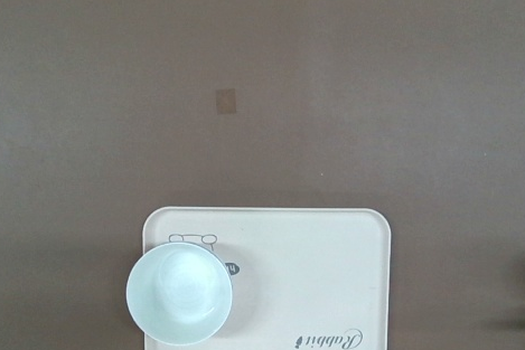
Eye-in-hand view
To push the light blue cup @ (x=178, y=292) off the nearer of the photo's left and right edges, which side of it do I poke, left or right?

Right

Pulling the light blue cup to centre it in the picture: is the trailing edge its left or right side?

Left

